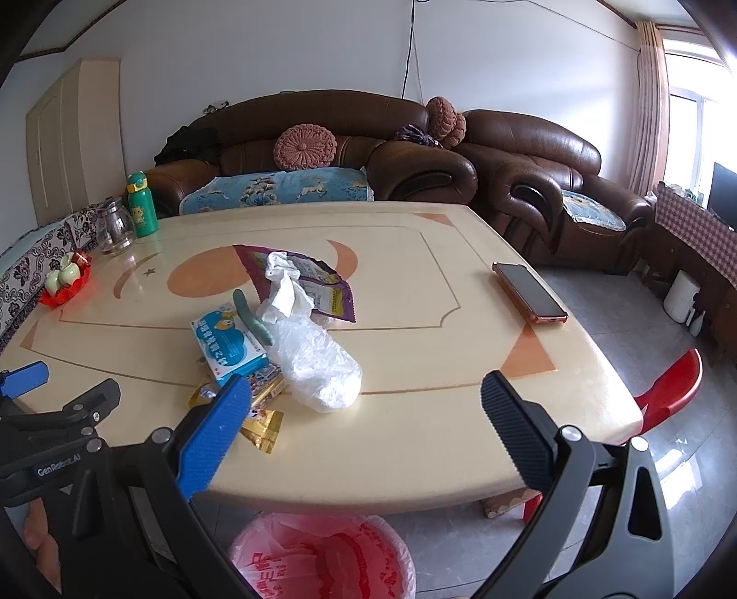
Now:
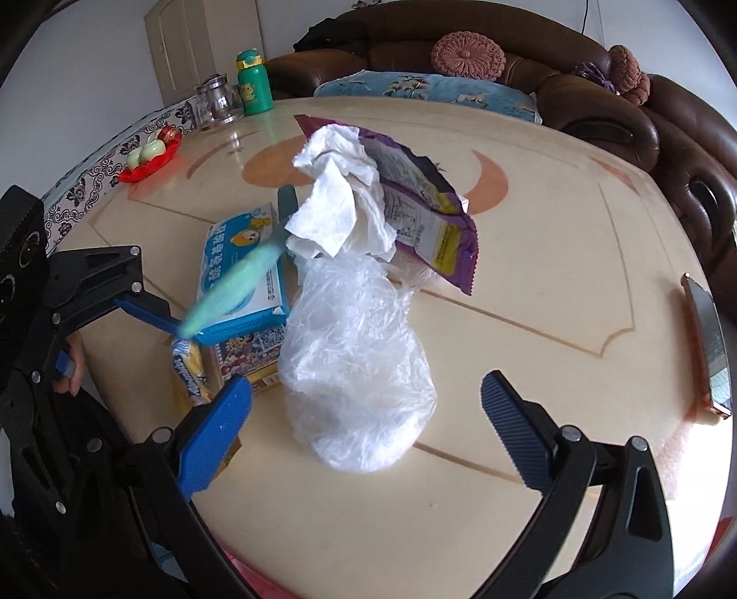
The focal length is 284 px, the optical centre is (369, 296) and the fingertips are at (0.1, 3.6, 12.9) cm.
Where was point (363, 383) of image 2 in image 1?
[325, 367]
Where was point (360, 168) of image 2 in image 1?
[293, 272]
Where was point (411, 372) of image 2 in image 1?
[343, 357]
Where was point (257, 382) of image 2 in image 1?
[268, 395]
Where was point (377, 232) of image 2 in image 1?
[307, 300]
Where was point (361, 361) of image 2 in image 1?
[320, 359]
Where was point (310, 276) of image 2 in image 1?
[281, 328]
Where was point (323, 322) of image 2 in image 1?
[295, 348]
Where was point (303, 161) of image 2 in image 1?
[269, 274]
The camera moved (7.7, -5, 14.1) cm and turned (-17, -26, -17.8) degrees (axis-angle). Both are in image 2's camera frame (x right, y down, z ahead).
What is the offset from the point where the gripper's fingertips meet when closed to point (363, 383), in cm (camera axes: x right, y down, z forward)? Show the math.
Same point in image 1: (325, 367)
Lens distortion: small
With the camera's turn undone = (325, 367) rotated by (17, 26, 17.8) degrees = (448, 286)
Shift in y = 286 − 383 = -97 px
Pixels from centre = 286 − 296 = -10 px
Depth = (focal length × move down − pixels from centre × move ahead) ÷ shift = (284 × (-5) − (-10) × 14.1) ÷ (-97) = (-1420 − (-141)) ÷ (-97) = -1279 ÷ (-97) = 13.2 cm
Right of the camera ≈ -0.3 cm
Down from the camera ≈ 4.2 cm
From the fingertips = (right, down, depth) − fingertips = (-0.3, 4.2, 13.2) − (0.1, 3.6, 12.9) = (-0.4, 0.6, 0.3) cm
Between the fingers? yes
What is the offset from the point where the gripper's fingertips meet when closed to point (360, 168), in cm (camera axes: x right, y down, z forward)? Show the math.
Same point in image 1: (293, 272)
Lens distortion: small
With the camera's turn undone = (293, 272) rotated by (17, 26, 17.8) degrees = (448, 179)
Shift in x = 448 − 360 = 88 px
Pixels from centre = 448 − 369 = 79 px
Depth = (focal length × move right − pixels from centre × move ahead) ÷ shift = (284 × 7.7 − 79 × 14.1) ÷ 88 = (2186.8 − 1113.9) ÷ 88 = 1072.9 ÷ 88 = 12.2 cm
Right of the camera ≈ -0.4 cm
Down from the camera ≈ -6.0 cm
From the fingertips = (right, down, depth) − fingertips = (-0.4, -6.0, 12.2) − (0.1, 3.6, 12.9) = (-0.5, -9.6, -0.7) cm
Between the fingers? no
